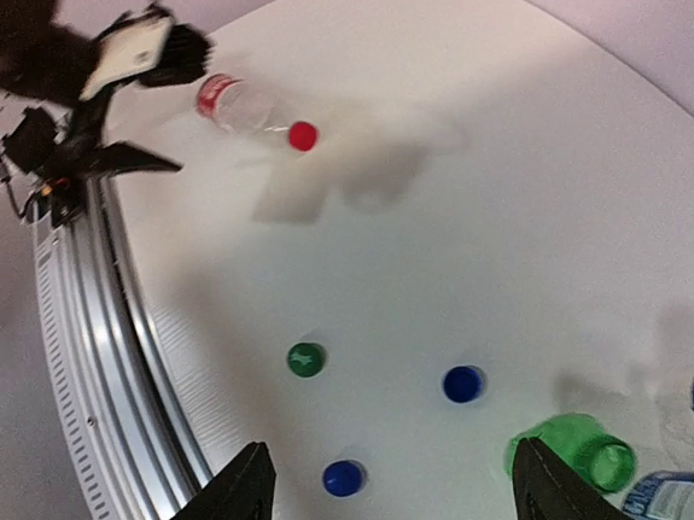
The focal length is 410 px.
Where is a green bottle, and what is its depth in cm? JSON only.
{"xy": [601, 459], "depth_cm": 15.6}
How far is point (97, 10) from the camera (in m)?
0.510
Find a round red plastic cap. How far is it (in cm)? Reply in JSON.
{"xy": [304, 134], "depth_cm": 42.3}
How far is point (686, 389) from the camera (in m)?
0.292
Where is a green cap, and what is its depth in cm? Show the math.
Pixel: (307, 356)
Edges: (287, 360), (325, 360)
Apparent span = 325 − 287 = 38 px
Real span ≈ 3.2 cm
Depth = focal length × real span ÷ apparent span = 410 × 3.2 ÷ 38 = 34.5 cm
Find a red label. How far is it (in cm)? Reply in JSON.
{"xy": [213, 88], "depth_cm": 45.6}
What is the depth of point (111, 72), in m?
0.198
